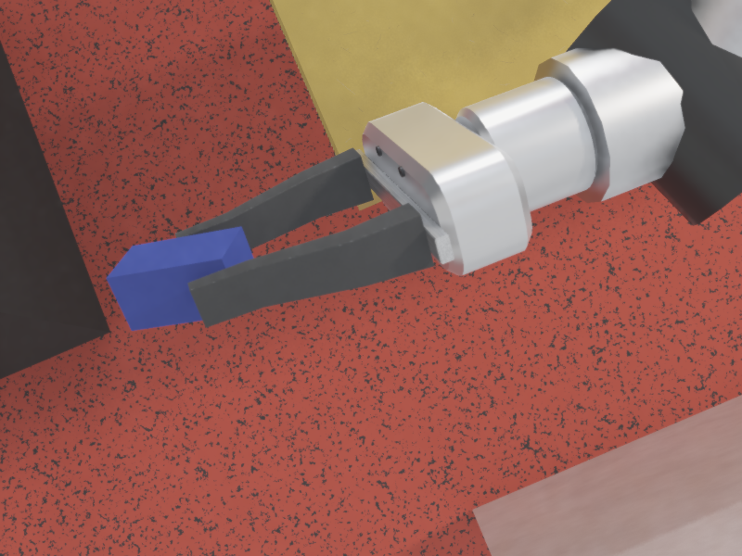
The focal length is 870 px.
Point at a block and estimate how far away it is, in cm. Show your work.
Location: (168, 274)
Edge pixels: (174, 238), (189, 322)
Apparent span = sqrt((189 - 174)^2 + (322 - 238)^2) = 85 px
Real span ≈ 4.0 cm
Depth = focal length * real span / apparent span = 870 * 4.0 / 85 = 40.9 cm
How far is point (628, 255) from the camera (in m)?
1.313
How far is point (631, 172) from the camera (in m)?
0.397
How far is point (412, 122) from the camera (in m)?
0.414
